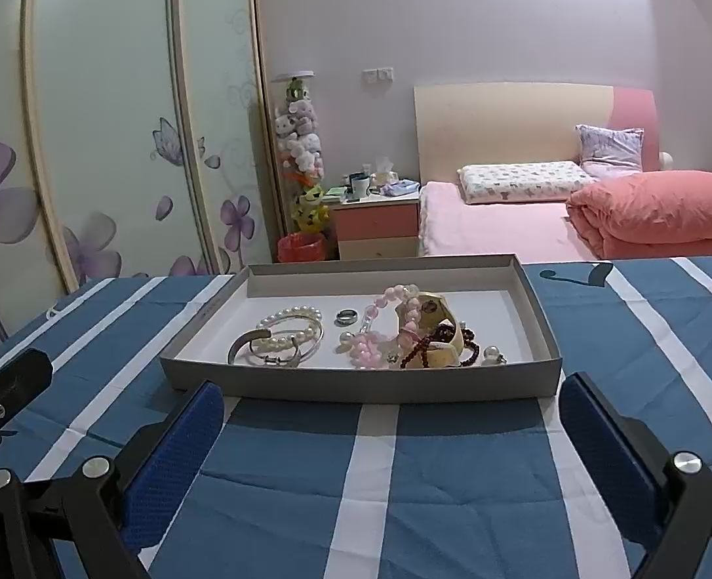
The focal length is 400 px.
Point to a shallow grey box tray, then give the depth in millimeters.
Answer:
(354, 387), 290 millimeters

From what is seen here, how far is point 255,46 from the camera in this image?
2.026 m

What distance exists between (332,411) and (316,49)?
230.1cm

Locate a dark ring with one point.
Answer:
(345, 317)

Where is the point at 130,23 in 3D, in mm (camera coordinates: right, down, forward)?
(-852, -931, 1061)

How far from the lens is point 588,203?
4.160 feet

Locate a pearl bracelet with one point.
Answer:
(288, 328)

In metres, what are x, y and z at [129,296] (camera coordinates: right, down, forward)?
(-0.349, 0.015, 0.554)

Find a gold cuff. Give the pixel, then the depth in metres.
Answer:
(437, 330), 0.326 metres

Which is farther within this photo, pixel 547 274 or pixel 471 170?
pixel 471 170

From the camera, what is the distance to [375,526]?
0.655 ft

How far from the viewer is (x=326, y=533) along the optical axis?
19.9cm

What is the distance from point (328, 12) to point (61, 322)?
2.205 metres

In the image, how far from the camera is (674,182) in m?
1.013

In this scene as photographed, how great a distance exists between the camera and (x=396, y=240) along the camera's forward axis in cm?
209.6

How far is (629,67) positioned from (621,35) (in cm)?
20.4

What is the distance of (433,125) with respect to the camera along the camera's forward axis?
2.078 m

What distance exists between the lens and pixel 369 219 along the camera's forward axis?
6.816ft

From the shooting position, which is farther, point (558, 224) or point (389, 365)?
point (558, 224)

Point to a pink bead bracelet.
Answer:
(387, 326)

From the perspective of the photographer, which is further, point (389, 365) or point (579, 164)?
point (579, 164)

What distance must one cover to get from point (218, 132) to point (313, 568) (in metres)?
1.901
